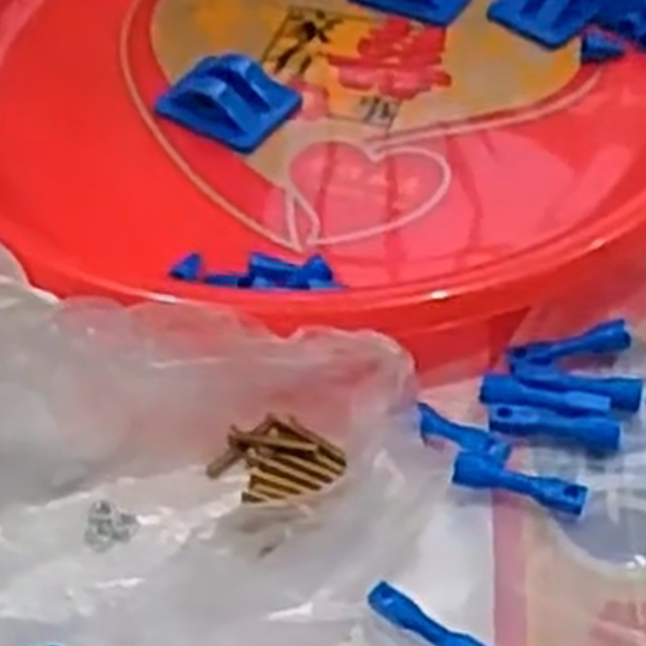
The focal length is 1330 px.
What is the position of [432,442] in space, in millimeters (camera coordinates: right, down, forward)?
(31, 34, 372)

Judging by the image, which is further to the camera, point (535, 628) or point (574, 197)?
point (574, 197)

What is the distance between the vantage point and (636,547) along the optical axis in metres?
0.354

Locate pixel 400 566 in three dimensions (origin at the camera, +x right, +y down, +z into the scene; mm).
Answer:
(21, 65, 352)

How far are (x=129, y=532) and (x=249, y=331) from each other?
67mm

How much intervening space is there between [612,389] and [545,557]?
0.055 m

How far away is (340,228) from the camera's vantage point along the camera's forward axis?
0.441m

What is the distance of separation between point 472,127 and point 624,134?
5.4cm

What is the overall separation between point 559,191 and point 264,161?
4.07 inches

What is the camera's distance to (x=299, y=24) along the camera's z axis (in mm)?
517

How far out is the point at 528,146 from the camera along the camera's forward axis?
1.522 feet

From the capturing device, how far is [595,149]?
45.7 centimetres

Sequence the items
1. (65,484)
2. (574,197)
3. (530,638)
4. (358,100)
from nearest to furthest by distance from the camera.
(530,638) → (65,484) → (574,197) → (358,100)

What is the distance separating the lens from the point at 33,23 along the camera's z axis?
0.507m

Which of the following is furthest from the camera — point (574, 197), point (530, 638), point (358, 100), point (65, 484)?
point (358, 100)

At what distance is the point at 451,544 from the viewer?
360 millimetres

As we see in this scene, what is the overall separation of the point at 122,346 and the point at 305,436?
0.217 feet

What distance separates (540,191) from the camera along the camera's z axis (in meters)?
0.445

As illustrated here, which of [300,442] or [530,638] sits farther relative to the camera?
[300,442]

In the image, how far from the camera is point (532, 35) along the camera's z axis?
0.504 metres

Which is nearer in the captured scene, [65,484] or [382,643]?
[382,643]

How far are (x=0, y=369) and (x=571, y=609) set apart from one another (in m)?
0.160

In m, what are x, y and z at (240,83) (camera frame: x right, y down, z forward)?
(-0.029, -0.084, 0.474)
